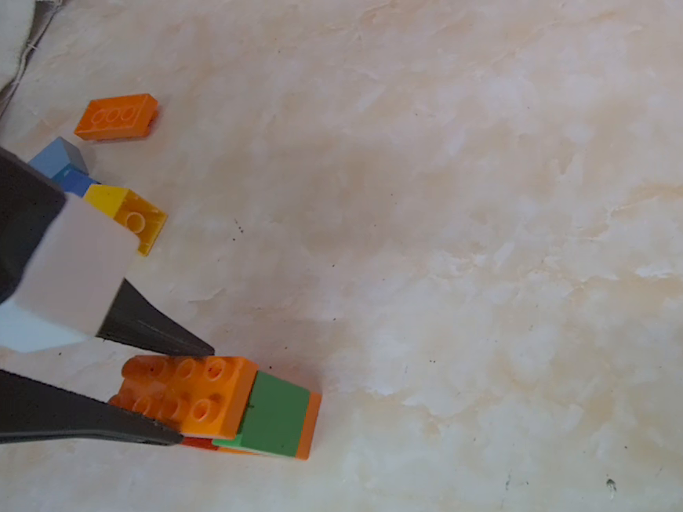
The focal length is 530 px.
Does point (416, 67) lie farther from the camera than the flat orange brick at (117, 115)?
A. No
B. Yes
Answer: A
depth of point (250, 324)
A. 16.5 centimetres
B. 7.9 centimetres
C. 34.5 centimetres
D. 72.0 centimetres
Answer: C
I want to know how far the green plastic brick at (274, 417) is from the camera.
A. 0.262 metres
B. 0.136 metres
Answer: A
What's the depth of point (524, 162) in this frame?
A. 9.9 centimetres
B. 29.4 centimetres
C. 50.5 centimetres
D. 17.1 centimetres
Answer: B
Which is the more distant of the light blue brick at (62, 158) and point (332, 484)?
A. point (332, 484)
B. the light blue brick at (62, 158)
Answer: B
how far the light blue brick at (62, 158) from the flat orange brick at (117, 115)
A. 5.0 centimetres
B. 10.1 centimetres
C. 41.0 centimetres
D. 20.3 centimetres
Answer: A
